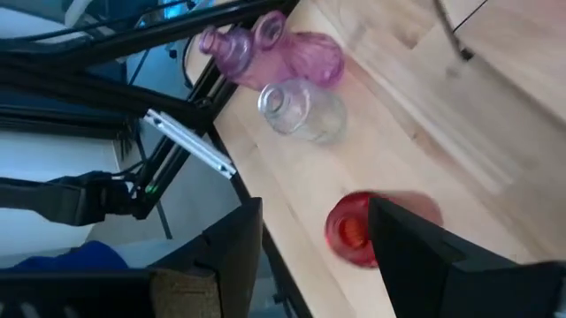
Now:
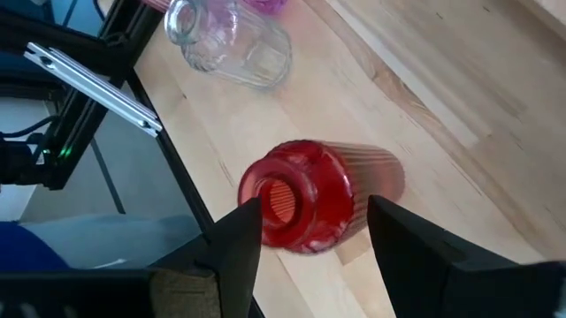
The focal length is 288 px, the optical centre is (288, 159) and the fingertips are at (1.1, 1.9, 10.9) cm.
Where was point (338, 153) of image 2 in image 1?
[390, 197]
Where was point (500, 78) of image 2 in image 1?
[516, 141]
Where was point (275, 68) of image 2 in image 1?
[334, 129]
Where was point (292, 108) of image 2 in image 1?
[346, 159]
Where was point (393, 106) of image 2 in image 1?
[430, 160]
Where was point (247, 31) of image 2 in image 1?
[315, 106]
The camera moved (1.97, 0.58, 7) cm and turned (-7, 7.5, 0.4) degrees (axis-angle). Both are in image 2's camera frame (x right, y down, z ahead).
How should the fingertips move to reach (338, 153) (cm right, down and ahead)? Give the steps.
Match in image 1: (390, 197)
Lens distortion: small, but the shift is too small to rely on once the turn is undone
Estimated depth ≈ 11.6 cm
Right of the camera = (x - centre x) × depth / focal length = (338 - 288) × 11.6 / 288 = 2.0 cm
Down from the camera = (y - centre y) × depth / focal length = (153 - 159) × 11.6 / 288 = -0.2 cm
From the fingertips = (right, down, depth) - fingertips = (2.0, -0.2, 11.6) - (1.1, 1.9, 10.9) = (0.9, -2.1, 0.7) cm
Would the fingertips close on that exact spot? maybe
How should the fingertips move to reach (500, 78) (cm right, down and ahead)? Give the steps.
Match in image 1: (516, 141)
Lens distortion: small
With the camera's turn undone = (516, 141) rotated by (7, -7.5, -0.4) degrees = (463, 107)
Shift in x = 463 - 500 = -37 px
Pixels from centre = 463 - 288 = 175 px
Depth = (focal length × move right - pixels from centre × move ahead) / shift = (288 × 1.97 - 175 × 7) / (-37) = (567.36 - 1225) / (-37) = -657.64 / (-37) = 17.8 cm
Right of the camera ≈ 13.3 cm
Down from the camera ≈ -5.1 cm
From the fingertips = (right, down, depth) - fingertips = (13.3, -5.1, 17.8) - (1.1, 1.9, 10.9) = (12.2, -7.0, 6.9) cm
Would the fingertips close on that exact spot? no
